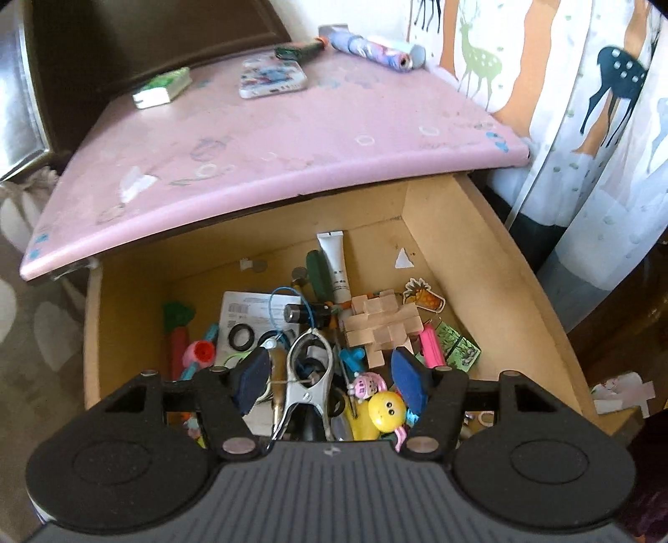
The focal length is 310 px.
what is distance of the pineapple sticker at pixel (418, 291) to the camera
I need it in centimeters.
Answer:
about 36.9 cm
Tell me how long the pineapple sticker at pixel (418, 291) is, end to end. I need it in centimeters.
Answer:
about 5.2 cm
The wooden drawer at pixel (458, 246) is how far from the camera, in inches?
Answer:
about 12.1 in
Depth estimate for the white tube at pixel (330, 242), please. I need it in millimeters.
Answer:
about 398 mm
